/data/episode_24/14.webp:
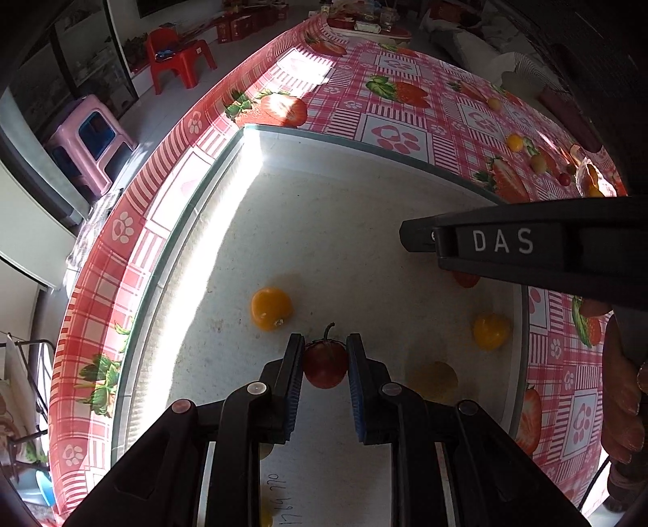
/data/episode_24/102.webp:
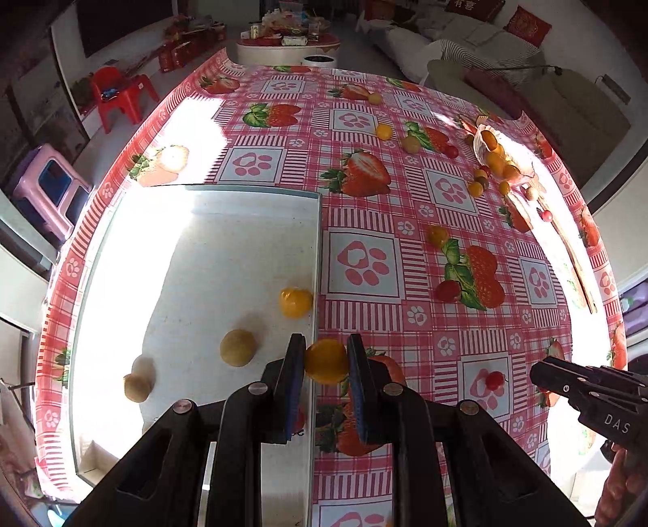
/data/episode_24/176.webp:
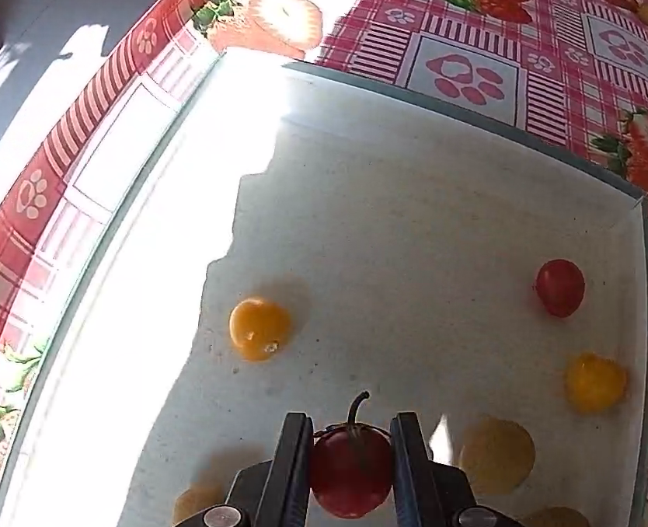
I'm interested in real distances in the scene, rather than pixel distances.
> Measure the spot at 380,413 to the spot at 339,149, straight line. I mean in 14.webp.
151 millimetres
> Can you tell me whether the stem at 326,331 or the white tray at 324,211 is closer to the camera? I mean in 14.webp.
the stem
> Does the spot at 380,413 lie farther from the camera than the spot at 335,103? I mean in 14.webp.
no
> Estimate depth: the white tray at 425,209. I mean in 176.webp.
208 millimetres
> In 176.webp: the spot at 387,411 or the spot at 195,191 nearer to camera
the spot at 387,411
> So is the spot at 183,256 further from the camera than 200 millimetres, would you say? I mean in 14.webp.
no
